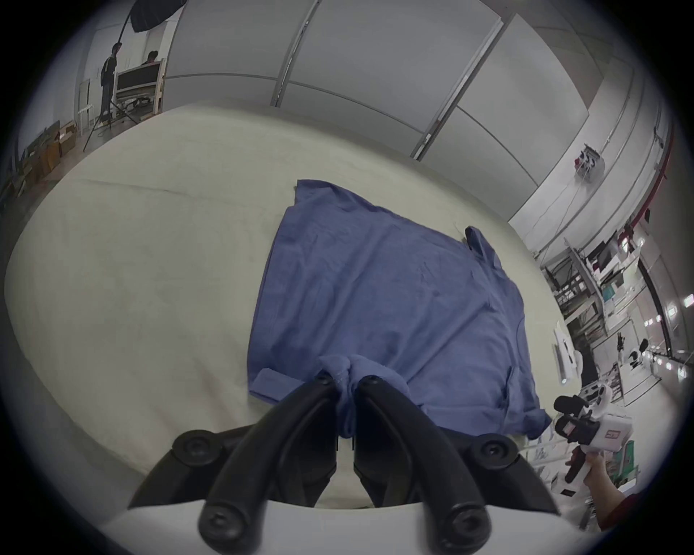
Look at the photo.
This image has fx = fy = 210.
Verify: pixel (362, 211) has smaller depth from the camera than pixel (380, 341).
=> Nope.
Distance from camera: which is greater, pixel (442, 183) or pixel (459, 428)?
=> Pixel (442, 183).
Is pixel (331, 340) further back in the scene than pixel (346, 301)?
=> Nope.
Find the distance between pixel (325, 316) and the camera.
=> 218 mm.
